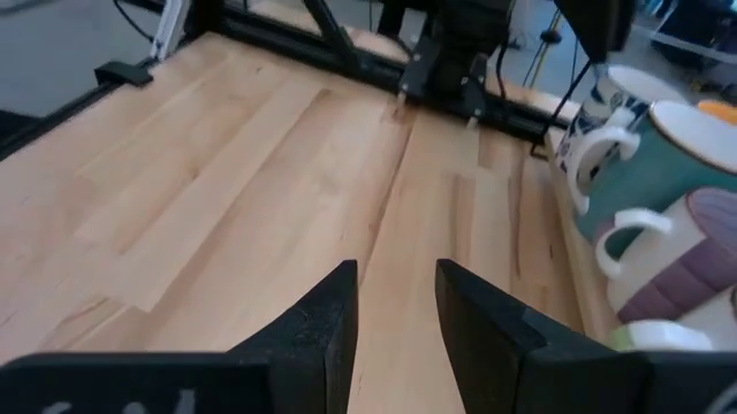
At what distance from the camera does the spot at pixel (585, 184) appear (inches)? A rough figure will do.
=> Approximately 14 inches.
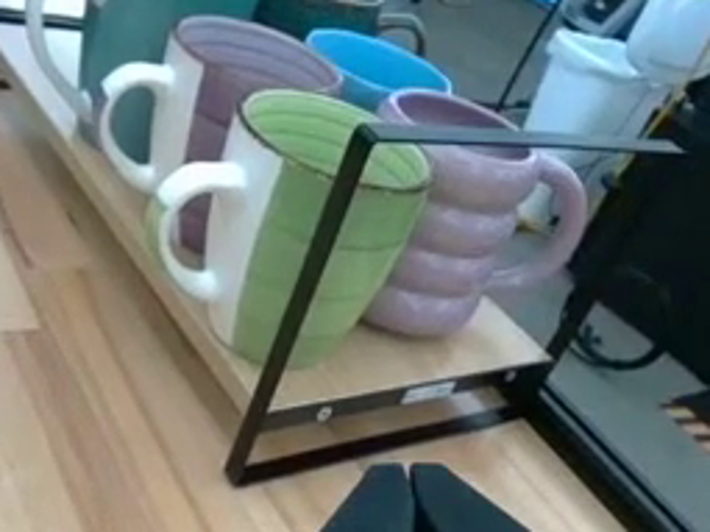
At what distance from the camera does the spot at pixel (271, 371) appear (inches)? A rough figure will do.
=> Approximately 15 inches.
